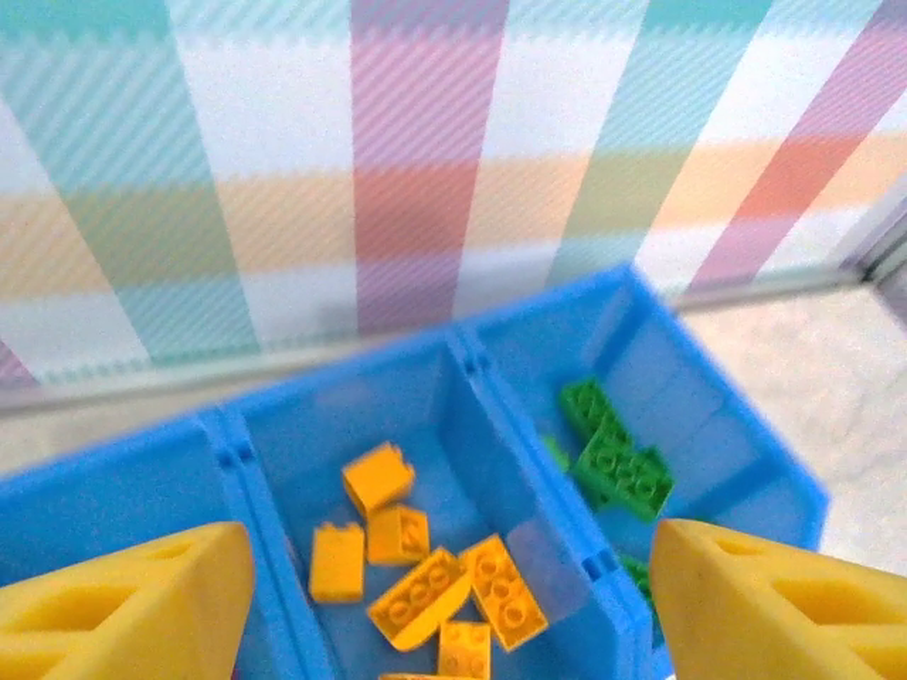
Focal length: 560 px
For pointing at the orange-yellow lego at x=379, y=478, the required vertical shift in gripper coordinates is down.
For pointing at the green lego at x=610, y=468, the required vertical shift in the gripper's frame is down.
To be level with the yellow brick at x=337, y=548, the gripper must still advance 193 millimeters.
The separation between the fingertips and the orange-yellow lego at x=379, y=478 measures 299 millimeters.
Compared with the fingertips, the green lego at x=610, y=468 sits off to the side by 117 millimeters to the right.
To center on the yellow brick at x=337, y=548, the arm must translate left.
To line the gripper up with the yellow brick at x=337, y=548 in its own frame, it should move 69 millimeters to the left and 203 millimeters down.
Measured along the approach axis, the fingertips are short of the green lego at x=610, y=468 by 247 millimeters.
